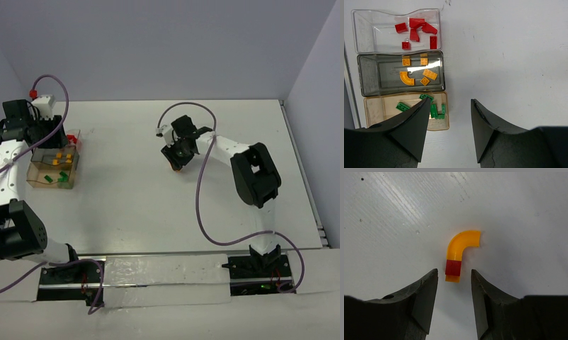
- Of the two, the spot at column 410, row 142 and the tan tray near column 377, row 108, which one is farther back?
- The tan tray near column 377, row 108
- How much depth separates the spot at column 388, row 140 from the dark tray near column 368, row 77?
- 22.3 centimetres
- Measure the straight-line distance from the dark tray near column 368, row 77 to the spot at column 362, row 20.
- 11.5 centimetres
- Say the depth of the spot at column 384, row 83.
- 32.3 centimetres
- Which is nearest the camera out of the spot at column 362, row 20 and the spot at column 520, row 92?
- The spot at column 362, row 20
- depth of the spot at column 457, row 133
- 35.4 centimetres
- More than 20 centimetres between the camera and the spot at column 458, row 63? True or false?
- True
